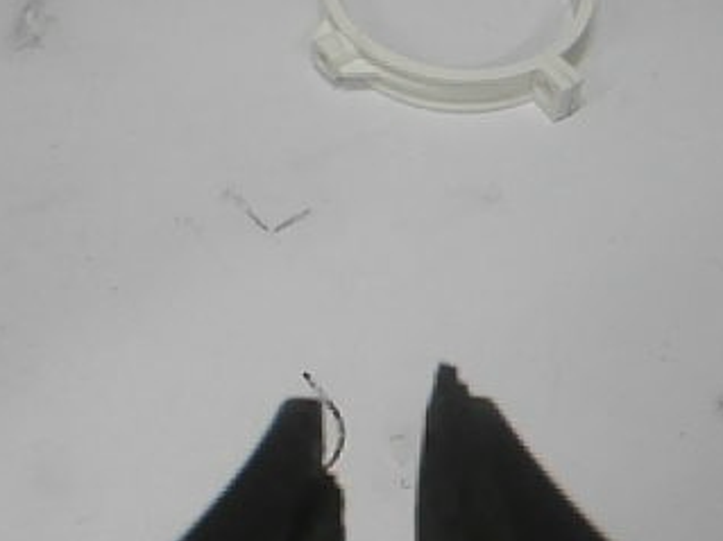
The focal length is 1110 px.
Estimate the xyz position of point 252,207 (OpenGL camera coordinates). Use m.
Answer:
(-0.042, 0.025, -0.431)

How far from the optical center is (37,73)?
0.46m

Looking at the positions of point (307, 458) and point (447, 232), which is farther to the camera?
point (447, 232)

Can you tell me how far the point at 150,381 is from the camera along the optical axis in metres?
0.39

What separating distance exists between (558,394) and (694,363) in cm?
5.2

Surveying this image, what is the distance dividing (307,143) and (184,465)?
0.467 ft

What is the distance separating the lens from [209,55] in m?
0.47

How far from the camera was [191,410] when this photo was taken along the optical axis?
386mm

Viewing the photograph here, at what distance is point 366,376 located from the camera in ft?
1.29

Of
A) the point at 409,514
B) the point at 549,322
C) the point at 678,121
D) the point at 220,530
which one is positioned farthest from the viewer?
the point at 678,121

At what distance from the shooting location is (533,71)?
44.9cm

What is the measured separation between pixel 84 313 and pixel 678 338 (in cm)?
21.6

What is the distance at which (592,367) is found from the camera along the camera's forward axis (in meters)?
0.40

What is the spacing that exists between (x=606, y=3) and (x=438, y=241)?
0.504 ft

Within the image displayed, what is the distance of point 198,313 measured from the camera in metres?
0.41

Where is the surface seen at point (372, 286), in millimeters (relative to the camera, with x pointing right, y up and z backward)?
(4, -6, -414)

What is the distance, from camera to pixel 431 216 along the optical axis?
432 millimetres

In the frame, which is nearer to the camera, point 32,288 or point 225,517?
point 225,517

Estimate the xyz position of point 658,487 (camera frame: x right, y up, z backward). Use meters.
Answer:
(0.100, -0.073, -0.375)

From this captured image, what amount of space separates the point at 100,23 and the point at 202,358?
17.1 centimetres

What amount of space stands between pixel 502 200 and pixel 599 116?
0.06 metres

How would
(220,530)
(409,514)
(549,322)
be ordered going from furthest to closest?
(549,322), (409,514), (220,530)

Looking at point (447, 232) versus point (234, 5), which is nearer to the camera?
point (447, 232)
